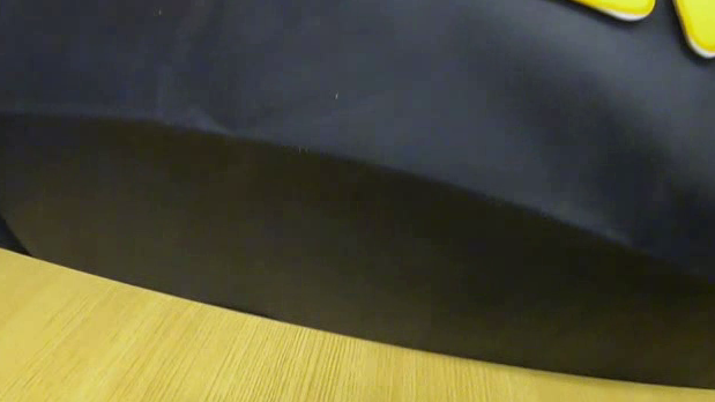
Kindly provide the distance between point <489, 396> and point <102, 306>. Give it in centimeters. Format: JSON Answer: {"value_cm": 34.1}
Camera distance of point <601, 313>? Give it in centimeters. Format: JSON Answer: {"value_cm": 22.8}
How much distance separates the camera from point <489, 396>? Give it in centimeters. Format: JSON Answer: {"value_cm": 23.1}
